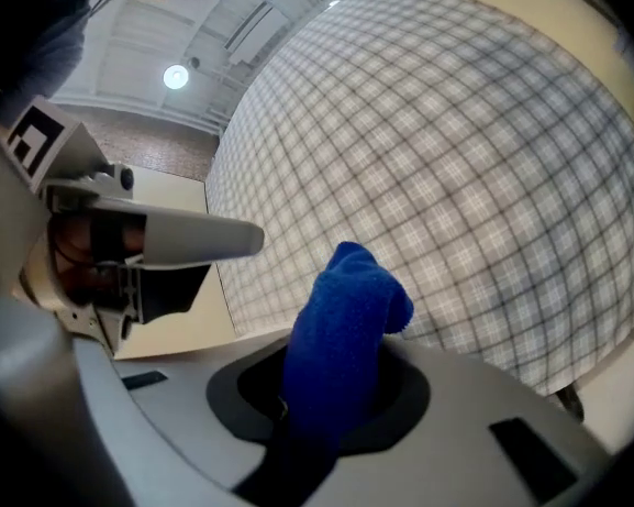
Q: ok so the cloth at pixel (340, 324) and the spot at (426, 215), which one is further away from the camera in this shot
A: The spot at (426, 215).
Q: Would you say the spot at (236, 160) lies more than 200 cm from where the camera is?
A: No.
Q: Which is further off, the spot at (301, 100) or the spot at (247, 149)?
A: The spot at (247, 149).
Q: distance camera the spot at (286, 176)
A: Approximately 50.4 cm.
